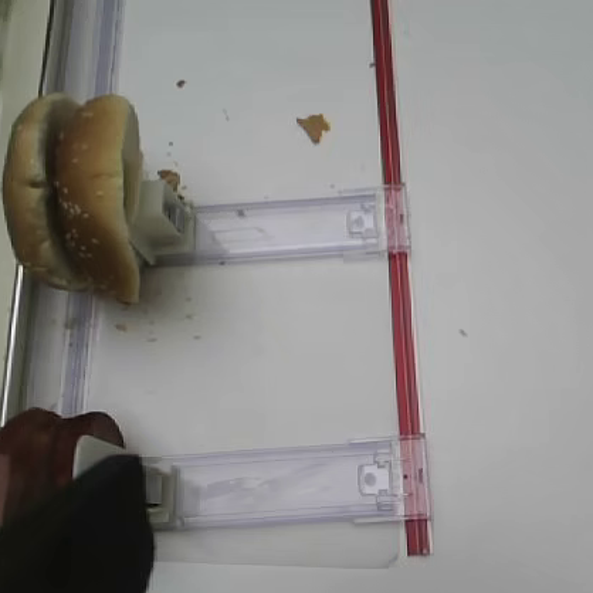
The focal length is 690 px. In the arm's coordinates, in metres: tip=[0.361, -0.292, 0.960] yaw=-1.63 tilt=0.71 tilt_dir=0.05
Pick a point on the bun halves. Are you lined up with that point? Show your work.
Bun halves: pixel (75, 192)
Going straight down, the gripper lands at: (430, 537)
Gap right in the image ≈ -0.135 m
Gap up in the image ≈ 0.128 m
Image right, in the arm's axes = (cos(yaw), sin(yaw)) = (cos(-1.63), sin(-1.63)) = (-0.059, -0.998)
Image up, in the arm's axes = (-sin(yaw), cos(yaw)) = (0.998, -0.059)
Move = gap right × image right + gap up × image up = -0.135 × (-0.059, -0.998) + 0.128 × (0.998, -0.059) = (0.136, 0.127) m
New position = tip + move = (0.361, -0.292) + (0.136, 0.127) = (0.497, -0.165) m
Length of the move = √(0.136² + 0.127²) = 0.186 m
Lined up (within 0.02 m)? 0.186 ≥ 0.02, so no
